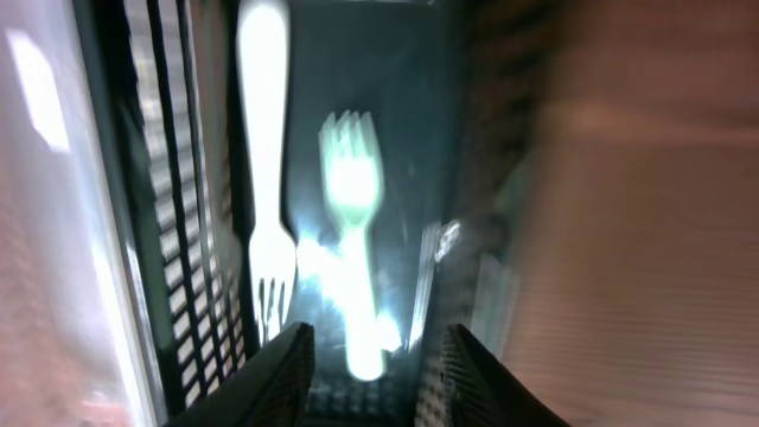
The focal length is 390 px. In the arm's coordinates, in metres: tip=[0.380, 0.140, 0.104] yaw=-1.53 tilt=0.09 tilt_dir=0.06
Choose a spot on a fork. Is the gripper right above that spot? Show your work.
Fork: at (351, 161)
Spot straight below the gripper: (377, 207)
Gap right in the picture ≈ -0.013 m
Gap up in the picture ≈ 0.025 m
Picture right, in the arm's axes = (cos(yaw), sin(yaw)) = (cos(-1.53), sin(-1.53)) = (0.041, -0.999)
Picture up, in the arm's axes = (-sin(yaw), cos(yaw)) = (0.999, 0.041)
Move = gap right * picture right + gap up * picture up = -0.013 * (0.041, -0.999) + 0.025 * (0.999, 0.041) = (0.024, 0.014) m
Target = tip + move = (0.380, 0.140) + (0.024, 0.014) = (0.404, 0.154) m
Distance to move = sqrt(0.024^2 + 0.014^2) = 0.028 m
Lined up (within 0.02 m)? 0.028 >= 0.02, so no
